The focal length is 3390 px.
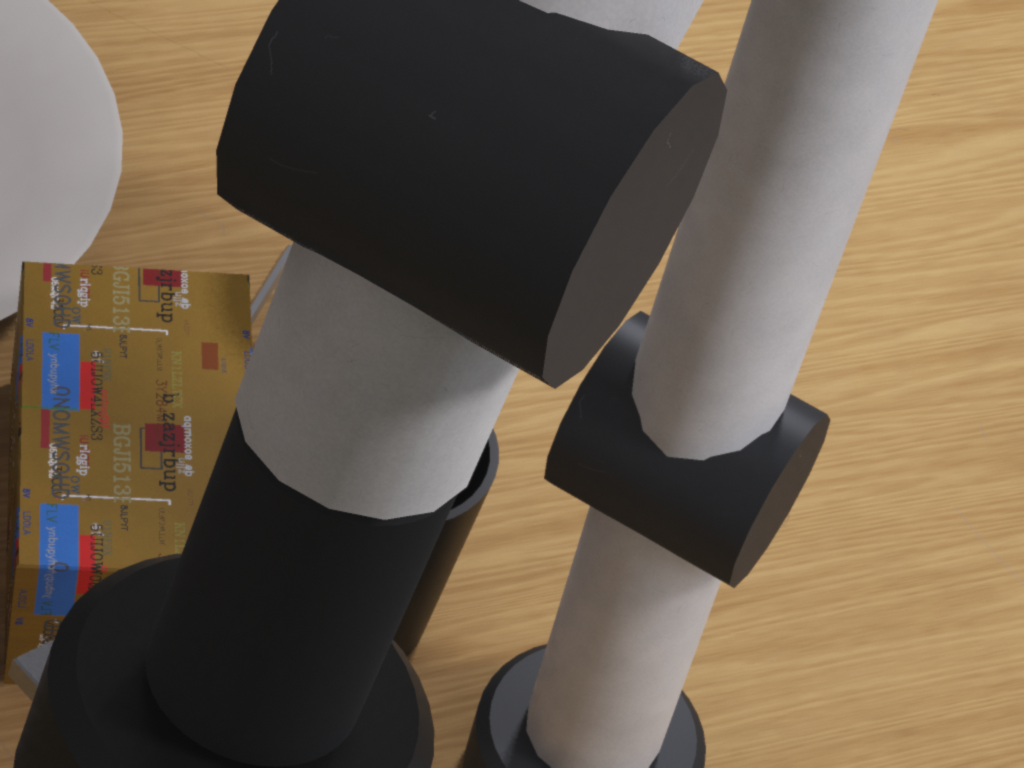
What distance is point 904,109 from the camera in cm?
140.4

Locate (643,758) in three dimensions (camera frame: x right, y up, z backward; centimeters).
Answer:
(4.3, -12.3, -111.0)

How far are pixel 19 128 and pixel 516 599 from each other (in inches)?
10.81

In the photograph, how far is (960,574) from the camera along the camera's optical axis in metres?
1.245

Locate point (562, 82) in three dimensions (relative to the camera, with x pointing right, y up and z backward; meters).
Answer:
(0.008, 0.048, -0.544)

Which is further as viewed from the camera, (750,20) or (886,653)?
(886,653)

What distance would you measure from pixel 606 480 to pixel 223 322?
22.2cm

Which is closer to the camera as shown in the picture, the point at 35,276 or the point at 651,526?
the point at 651,526

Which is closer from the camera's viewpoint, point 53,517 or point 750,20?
point 750,20

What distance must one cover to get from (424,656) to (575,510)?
0.297ft

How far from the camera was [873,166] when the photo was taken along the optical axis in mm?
919

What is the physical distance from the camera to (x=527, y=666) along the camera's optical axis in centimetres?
114.0

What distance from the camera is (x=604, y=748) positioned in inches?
43.16

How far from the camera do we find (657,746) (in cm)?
111.6

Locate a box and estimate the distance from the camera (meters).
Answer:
(111, 425), 1.135 meters

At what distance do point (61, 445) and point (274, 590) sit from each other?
51.8 centimetres

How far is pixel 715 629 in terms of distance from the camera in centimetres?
120.9

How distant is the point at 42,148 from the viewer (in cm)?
128.8
